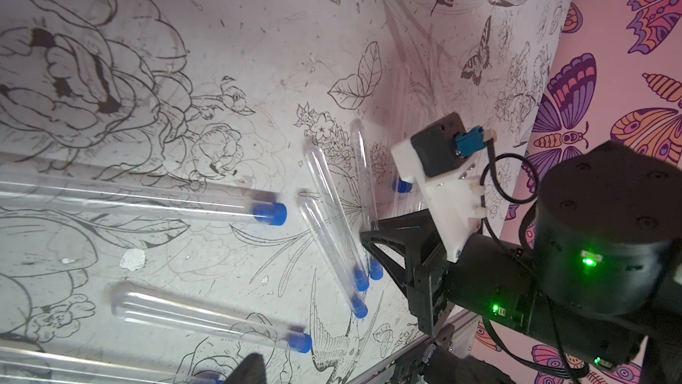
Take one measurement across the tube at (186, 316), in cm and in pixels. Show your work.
Real size: about 15.2 cm
Endpoints: (111, 303), (311, 339)
Apparent size = sqrt((311 - 111)^2 + (339 - 303)^2) = 203 px
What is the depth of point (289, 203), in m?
0.224
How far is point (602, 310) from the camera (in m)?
0.147
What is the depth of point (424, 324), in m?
0.231
